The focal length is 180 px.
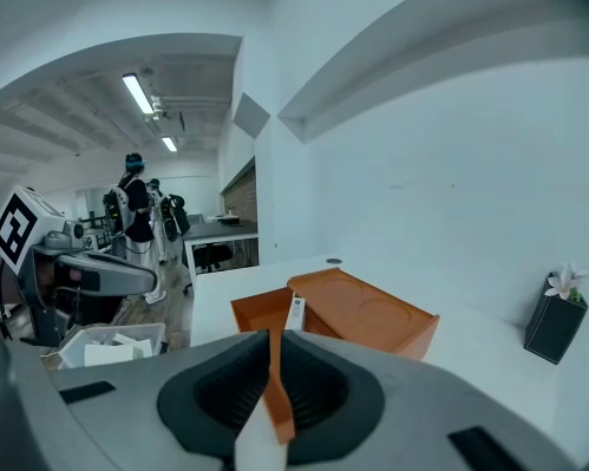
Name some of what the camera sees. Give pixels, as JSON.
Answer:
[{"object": "bandage box", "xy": [295, 312]}]

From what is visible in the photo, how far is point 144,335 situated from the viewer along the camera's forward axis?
791 millimetres

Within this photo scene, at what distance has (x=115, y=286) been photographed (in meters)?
0.112

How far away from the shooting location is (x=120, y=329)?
2.267 ft

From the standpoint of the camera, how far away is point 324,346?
0.082 meters

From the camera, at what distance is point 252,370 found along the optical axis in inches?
3.01

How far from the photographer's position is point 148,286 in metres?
0.140

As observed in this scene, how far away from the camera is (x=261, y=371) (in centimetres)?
8.5

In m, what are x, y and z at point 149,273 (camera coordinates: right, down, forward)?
(-0.144, 0.038, 0.143)

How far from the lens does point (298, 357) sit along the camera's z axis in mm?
83
